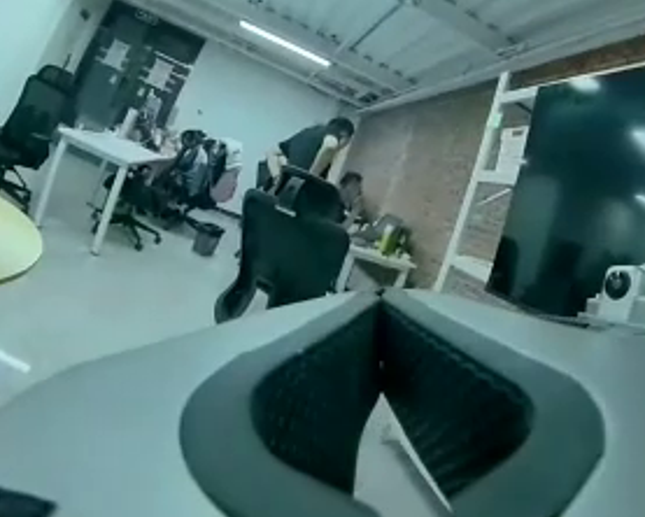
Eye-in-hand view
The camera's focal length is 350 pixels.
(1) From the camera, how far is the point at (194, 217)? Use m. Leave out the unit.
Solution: 4.49
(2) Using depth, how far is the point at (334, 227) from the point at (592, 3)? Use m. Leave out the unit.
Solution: 2.38
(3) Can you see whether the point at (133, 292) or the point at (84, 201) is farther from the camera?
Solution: point at (84, 201)
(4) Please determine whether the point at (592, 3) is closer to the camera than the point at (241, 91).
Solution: Yes
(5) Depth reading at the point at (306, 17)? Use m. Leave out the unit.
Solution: 3.58
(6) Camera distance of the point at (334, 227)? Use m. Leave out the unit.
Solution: 1.30
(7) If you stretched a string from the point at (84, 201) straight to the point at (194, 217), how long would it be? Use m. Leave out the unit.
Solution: 1.38
